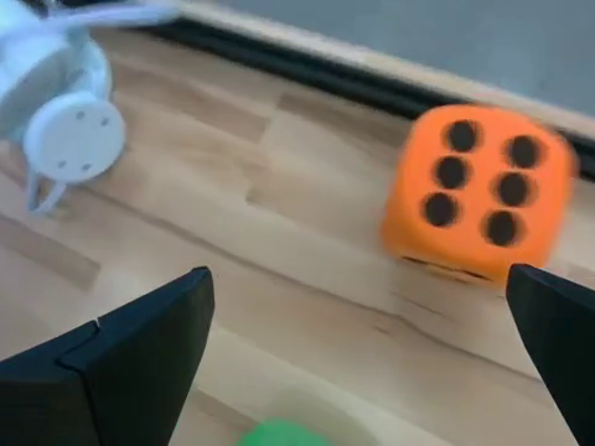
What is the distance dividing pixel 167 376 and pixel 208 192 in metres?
0.235

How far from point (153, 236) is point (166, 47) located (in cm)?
15.9

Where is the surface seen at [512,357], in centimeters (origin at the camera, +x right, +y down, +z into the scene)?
(13.1, 8.2, 23.5)

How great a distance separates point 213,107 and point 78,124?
9.4 cm

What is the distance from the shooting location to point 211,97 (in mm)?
325

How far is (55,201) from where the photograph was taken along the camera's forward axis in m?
0.323

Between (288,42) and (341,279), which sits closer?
(341,279)

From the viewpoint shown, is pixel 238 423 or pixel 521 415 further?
pixel 238 423

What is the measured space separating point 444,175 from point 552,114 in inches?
4.88

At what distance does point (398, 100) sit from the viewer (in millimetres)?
266

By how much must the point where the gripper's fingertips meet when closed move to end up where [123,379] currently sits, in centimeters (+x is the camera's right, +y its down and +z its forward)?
(-4.9, 0.8, -3.7)

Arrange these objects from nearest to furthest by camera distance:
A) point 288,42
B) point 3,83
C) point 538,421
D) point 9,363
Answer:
point 9,363, point 538,421, point 3,83, point 288,42

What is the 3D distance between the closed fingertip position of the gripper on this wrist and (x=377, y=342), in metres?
0.164

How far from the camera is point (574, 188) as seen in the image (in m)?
0.242

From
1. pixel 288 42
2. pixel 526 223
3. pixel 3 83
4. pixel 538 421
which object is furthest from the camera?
pixel 288 42

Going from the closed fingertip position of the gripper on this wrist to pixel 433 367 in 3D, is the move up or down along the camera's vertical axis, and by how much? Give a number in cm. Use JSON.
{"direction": "down", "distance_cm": 7.2}

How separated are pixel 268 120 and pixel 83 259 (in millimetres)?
179

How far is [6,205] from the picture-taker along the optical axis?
358 millimetres

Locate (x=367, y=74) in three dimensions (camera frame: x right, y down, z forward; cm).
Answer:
(4.9, -10.2, 27.6)

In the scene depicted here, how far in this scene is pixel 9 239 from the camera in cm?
35.0

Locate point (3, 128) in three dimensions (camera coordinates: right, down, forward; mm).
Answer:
(-188, -61, 275)

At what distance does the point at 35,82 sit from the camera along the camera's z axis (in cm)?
26.7

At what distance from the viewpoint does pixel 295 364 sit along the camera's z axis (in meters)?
0.269

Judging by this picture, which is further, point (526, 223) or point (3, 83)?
point (3, 83)

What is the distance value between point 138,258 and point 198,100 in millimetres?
131

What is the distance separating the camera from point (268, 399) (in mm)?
269

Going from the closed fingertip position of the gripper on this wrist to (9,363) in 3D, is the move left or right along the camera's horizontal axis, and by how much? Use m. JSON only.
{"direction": "left", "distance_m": 0.063}
